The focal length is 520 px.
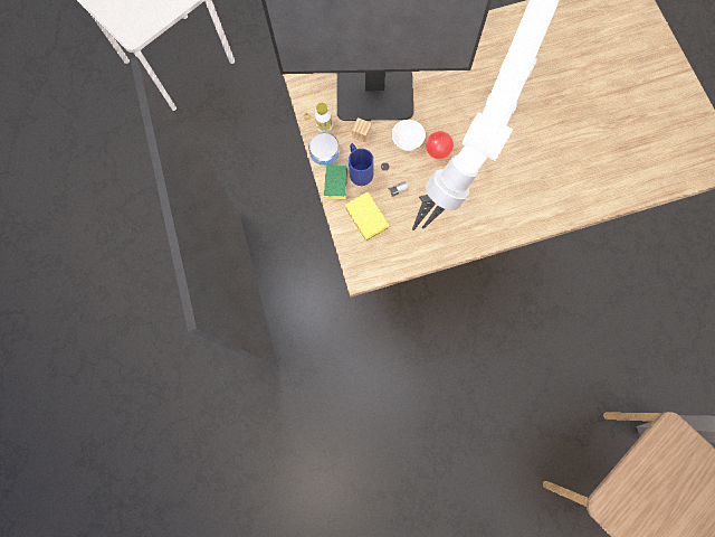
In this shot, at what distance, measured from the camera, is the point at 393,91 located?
1485mm

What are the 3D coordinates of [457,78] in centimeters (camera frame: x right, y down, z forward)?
(29.0, -55.0, 150.3)

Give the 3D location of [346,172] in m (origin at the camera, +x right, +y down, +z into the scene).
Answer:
(-0.029, -0.261, 1.412)

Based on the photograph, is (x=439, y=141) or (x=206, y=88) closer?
(x=439, y=141)

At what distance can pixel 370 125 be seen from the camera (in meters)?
1.42

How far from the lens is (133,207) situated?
7.918 ft

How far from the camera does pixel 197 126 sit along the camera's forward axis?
2.52 meters

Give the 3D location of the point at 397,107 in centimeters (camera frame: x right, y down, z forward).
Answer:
(11.3, -45.6, 147.0)

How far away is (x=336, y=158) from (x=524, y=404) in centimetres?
135.3

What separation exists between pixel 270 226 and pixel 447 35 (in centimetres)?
133.3

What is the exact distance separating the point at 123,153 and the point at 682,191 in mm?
2305

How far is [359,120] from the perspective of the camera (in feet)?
4.68

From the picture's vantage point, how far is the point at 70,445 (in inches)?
84.29

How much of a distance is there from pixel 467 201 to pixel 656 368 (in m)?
1.37

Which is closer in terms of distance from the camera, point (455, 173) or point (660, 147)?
point (455, 173)

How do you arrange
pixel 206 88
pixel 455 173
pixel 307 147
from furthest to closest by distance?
pixel 206 88 → pixel 307 147 → pixel 455 173

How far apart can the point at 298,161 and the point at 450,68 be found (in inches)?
47.33

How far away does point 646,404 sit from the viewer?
2.14m

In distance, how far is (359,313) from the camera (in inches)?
89.03

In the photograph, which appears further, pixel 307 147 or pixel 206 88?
pixel 206 88

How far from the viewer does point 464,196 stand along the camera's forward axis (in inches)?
40.68

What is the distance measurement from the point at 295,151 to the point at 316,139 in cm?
108.6

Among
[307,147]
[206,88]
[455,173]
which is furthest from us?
[206,88]
